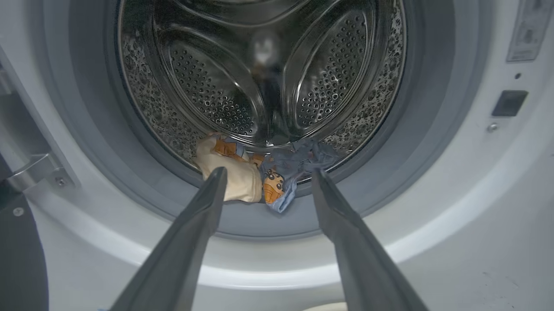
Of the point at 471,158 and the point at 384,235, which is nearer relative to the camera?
the point at 471,158

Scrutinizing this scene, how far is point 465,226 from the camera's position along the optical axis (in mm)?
197

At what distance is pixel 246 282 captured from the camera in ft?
0.908

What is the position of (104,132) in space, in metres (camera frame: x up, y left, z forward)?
(0.016, 0.155, 0.186)

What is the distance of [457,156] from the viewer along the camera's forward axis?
166 millimetres

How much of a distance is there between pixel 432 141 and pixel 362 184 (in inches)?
3.13

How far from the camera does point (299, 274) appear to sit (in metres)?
0.272

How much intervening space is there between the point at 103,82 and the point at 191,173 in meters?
0.140

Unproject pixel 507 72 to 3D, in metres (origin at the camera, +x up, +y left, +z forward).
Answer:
(0.051, -0.151, 0.130)

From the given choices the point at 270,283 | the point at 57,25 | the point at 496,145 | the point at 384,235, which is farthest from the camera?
the point at 270,283

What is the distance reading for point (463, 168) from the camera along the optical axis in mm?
171

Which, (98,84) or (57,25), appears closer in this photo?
(57,25)

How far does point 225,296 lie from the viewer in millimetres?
277

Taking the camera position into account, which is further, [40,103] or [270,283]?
[270,283]

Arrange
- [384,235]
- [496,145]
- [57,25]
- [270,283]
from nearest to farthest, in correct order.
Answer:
[57,25], [496,145], [384,235], [270,283]

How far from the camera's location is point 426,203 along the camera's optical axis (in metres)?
0.195

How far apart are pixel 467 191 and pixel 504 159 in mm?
39

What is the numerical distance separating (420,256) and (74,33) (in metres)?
0.369

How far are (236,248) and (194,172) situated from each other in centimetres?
11.4

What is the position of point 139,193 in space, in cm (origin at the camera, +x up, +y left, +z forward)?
(-4.4, 13.8, 21.2)

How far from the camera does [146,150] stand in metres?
0.241

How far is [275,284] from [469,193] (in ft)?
0.793

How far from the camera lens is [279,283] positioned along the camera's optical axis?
278mm
